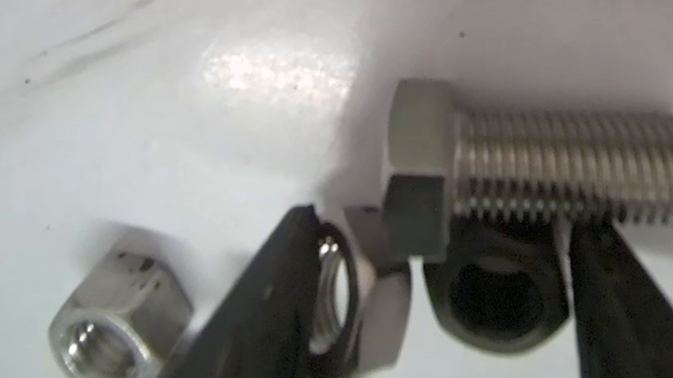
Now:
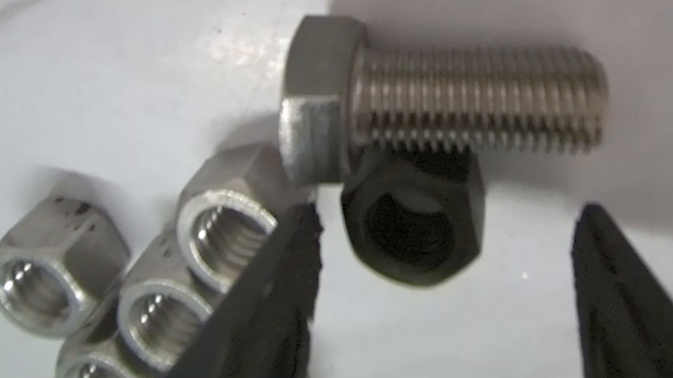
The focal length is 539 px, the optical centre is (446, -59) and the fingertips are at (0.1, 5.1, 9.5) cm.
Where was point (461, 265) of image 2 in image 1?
[549, 334]
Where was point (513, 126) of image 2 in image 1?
[615, 197]
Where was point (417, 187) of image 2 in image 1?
[503, 252]
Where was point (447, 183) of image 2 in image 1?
[533, 246]
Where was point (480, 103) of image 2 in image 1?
[582, 173]
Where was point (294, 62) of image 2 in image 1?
[394, 130]
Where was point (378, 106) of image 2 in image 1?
[478, 174]
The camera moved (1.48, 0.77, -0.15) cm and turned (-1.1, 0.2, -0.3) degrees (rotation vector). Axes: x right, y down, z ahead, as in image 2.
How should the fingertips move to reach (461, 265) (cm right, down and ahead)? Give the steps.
Match in image 1: (549, 334)
Lens distortion: small
Without the rotation = (549, 334) rotated by (1.1, -0.2, 0.3) degrees = (544, 319)
Shift in x = 544 - 461 = 83 px
Pixels from centre = 544 - 446 = 98 px
Depth = (focal length * move right - pixels from centre * move ahead) / shift = (539 * 1.48 - 98 * (-0.15)) / 83 = (797.72 - (-14.7)) / 83 = 812.42 / 83 = 9.8 cm
Right of the camera ~ 0.3 cm
Down from the camera ~ 5.5 cm
From the fingertips = (right, down, depth) - fingertips = (0.3, 5.5, 9.8) - (0.1, 5.1, 9.5) = (0.2, 0.4, 0.3) cm
If I closed now, would that point be between the fingertips? yes
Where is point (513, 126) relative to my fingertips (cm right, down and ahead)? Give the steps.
Match in image 1: (615, 197)
Lens distortion: small
Without the rotation = (615, 197) rotated by (1.1, -0.2, 0.3) degrees = (610, 185)
Shift in x = 610 - 513 = 97 px
Pixels from centre = 610 - 446 = 164 px
Depth = (focal length * move right - pixels from centre * move ahead) / shift = (539 * 1.48 - 164 * (-0.15)) / 97 = (797.72 - (-24.6)) / 97 = 822.32 / 97 = 8.5 cm
Right of the camera ~ 1.1 cm
Down from the camera ~ 2.7 cm
From the fingertips = (right, down, depth) - fingertips = (1.1, 2.7, 8.5) - (0.1, 5.1, 9.5) = (1.0, -2.4, -1.0) cm
If I closed now, would that point be between the fingertips? no
